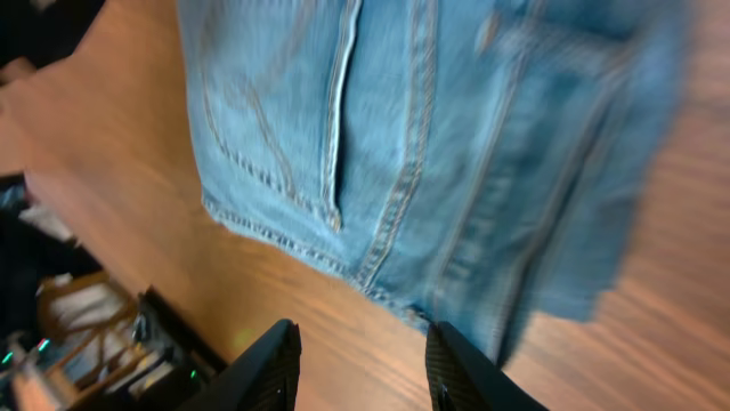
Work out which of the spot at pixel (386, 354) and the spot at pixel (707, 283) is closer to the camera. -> The spot at pixel (707, 283)
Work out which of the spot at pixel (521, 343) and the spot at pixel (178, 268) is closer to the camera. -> The spot at pixel (521, 343)
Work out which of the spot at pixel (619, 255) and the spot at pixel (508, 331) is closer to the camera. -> The spot at pixel (619, 255)
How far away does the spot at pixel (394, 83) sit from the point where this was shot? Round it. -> 24 centimetres
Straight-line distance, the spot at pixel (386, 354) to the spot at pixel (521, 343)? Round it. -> 12 centimetres
